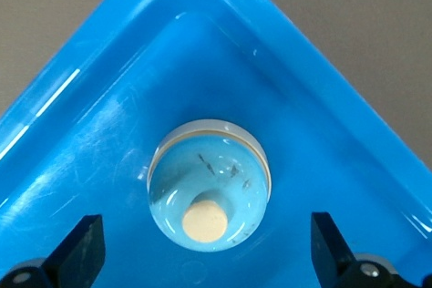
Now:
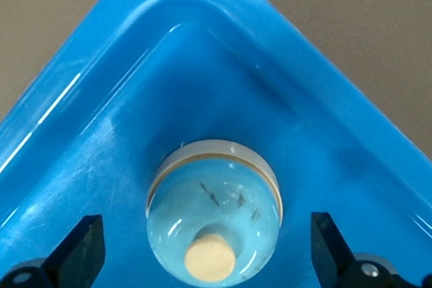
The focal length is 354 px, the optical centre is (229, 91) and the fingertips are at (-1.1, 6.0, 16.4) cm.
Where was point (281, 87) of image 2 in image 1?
[274, 73]
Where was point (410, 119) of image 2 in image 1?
[390, 108]
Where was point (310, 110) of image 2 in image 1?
[300, 96]
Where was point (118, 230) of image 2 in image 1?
[120, 200]
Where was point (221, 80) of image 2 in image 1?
[220, 65]
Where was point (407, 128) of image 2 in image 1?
[387, 115]
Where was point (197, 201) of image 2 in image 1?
[195, 170]
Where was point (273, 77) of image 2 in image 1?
[268, 63]
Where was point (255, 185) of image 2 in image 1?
[247, 159]
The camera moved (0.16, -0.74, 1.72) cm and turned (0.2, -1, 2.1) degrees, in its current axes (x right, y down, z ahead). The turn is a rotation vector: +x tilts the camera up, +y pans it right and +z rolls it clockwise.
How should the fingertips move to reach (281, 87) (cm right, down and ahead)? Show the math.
Same point in image 1: (274, 73)
Lens distortion: small, but the shift is too small to rely on once the turn is undone
Depth by eye ≈ 15.6 cm
Right of the camera = (x − centre x) × depth / focal length = (281 − 229) × 15.6 / 354 = 2.3 cm
Down from the camera = (y − centre y) × depth / focal length = (87 − 91) × 15.6 / 354 = -0.2 cm
Offset = (right, down, depth) − fingertips = (2.3, -0.2, 15.6) − (-1.1, 6.0, 16.4) = (3.4, -6.2, -0.8) cm
Between the fingers? no
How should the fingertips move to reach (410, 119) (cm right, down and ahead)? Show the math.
Same point in image 1: (390, 108)
Lens distortion: small
Without the rotation = (390, 108) rotated by (-0.2, 1, -2.1) degrees = (398, 103)
Disparity in y = 103 − 119 = -16 px
Pixels from centre = 103 − 91 = 12 px
Depth = (focal length × move down − pixels from centre × move ahead) / disparity = (354 × (-0.74) − 12 × 1.72) / (-16) = (-261.96 − 20.64) / (-16) = -282.6 / (-16) = 17.7 cm
Right of the camera = (x − centre x) × depth / focal length = (410 − 229) × 17.7 / 354 = 9.0 cm
Down from the camera = (y − centre y) × depth / focal length = (119 − 91) × 17.7 / 354 = 1.4 cm
Offset = (right, down, depth) − fingertips = (9.0, 1.4, 17.7) − (-1.1, 6.0, 16.4) = (10.1, -4.6, 1.3) cm
Between the fingers? no
